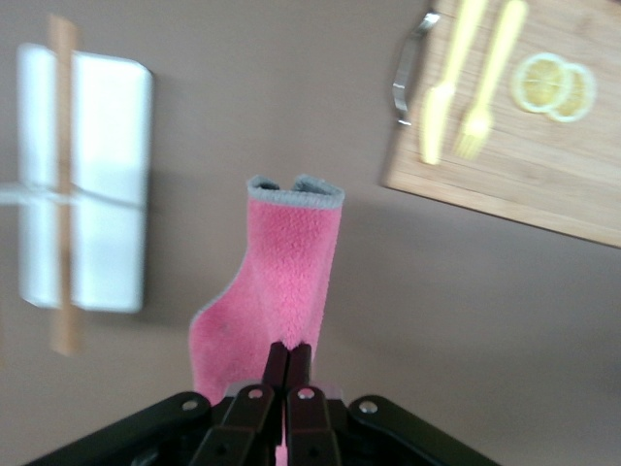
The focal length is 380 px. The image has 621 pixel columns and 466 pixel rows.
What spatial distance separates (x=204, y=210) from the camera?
15.15 inches

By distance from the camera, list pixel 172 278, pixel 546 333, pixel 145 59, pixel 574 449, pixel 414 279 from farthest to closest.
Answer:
pixel 574 449, pixel 546 333, pixel 414 279, pixel 172 278, pixel 145 59

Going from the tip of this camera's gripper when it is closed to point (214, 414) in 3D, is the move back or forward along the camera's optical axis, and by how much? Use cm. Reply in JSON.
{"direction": "back", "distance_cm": 5.1}

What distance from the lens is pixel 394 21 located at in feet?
1.233

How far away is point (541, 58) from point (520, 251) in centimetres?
21.0

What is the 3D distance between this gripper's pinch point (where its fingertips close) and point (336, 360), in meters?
0.285

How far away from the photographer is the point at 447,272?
1.422 ft

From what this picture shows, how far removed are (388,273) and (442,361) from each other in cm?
13.5

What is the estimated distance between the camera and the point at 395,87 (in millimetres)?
386

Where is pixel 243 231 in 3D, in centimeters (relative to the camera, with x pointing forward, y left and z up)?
(39.4, 7.4, 0.6)

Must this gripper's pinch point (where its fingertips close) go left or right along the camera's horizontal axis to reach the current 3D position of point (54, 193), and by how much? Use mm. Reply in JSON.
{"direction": "left", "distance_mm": 175}

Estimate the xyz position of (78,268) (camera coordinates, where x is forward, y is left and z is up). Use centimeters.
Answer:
(36.2, 22.9, -3.0)

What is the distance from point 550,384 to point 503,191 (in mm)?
269

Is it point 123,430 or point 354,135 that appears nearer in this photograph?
point 123,430

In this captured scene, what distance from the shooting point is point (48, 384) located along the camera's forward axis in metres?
0.395

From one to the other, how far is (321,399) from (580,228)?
0.450 m

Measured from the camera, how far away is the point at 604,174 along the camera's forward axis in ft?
1.388

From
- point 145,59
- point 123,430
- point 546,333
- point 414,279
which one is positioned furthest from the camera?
point 546,333

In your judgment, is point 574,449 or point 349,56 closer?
point 349,56

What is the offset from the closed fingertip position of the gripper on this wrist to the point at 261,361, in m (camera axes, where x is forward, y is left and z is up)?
(0.005, 0.013, 0.006)

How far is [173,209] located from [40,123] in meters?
0.138

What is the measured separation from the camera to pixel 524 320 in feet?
1.503

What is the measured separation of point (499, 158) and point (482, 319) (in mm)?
190

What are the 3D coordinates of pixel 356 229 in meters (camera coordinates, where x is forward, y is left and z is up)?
(0.410, -0.047, 0.008)

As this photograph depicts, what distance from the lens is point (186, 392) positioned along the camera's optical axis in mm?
114

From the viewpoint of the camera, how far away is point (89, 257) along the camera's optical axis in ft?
1.193
